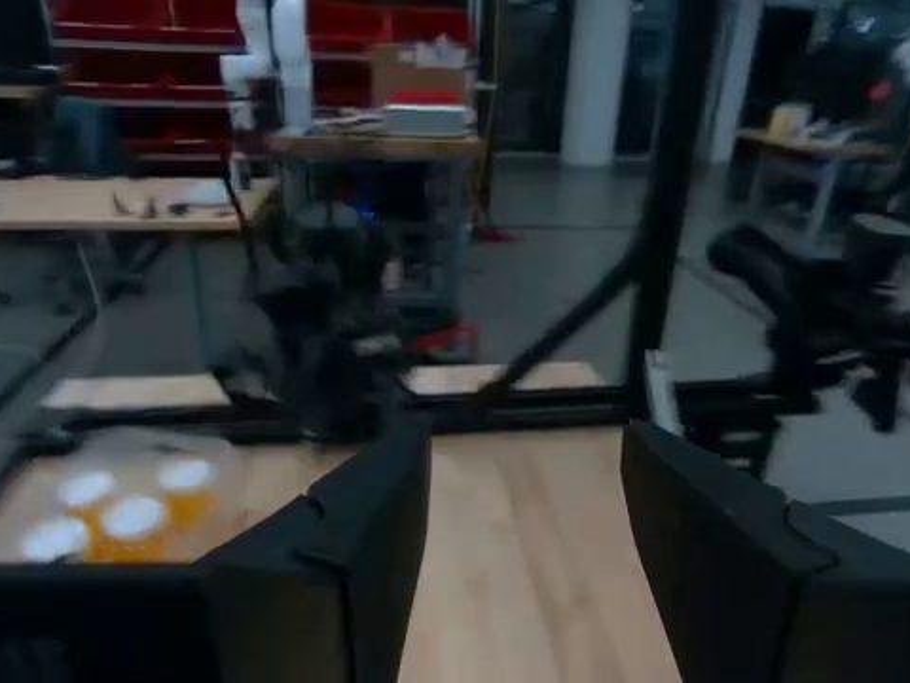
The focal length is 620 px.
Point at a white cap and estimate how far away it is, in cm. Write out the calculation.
Position in the image: (133, 518)
Opposite edges: (103, 518), (165, 518)
Size in the image = 165 - 103 = 62 px
Real size ~ 5.2 cm
Depth = focal length * real size / size in the image = 620 * 5.2 / 62 = 52.0 cm
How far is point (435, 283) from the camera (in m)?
2.940
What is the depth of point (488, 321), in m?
3.179
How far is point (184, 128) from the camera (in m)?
3.762
